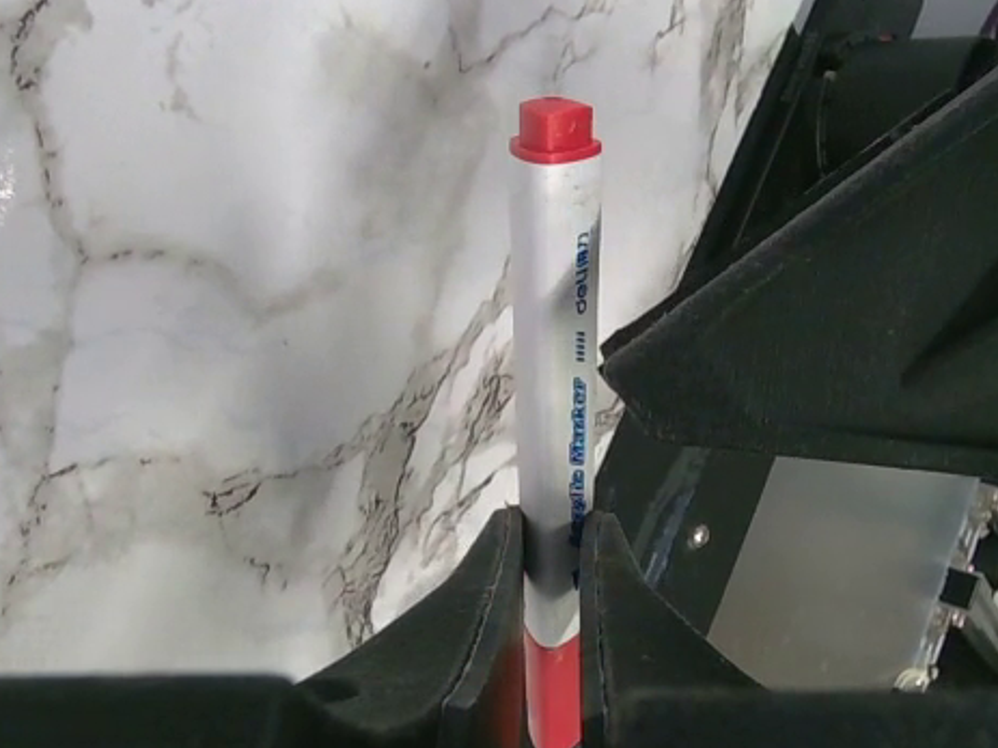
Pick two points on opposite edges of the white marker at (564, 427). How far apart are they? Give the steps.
Actual size ~ 1.2 cm
Edges: (518, 427), (593, 427)
Apparent size = 593 - 518 = 75 px
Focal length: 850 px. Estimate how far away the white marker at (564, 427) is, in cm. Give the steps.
Distance = focal length * actual size / apparent size = 850 * 1.2 / 75 = 13.6 cm
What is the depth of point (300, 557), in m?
0.20
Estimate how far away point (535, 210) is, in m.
0.11
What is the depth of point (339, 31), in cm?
18.2
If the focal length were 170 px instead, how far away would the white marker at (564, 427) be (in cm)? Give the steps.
Distance = focal length * actual size / apparent size = 170 * 1.2 / 75 = 2.7 cm
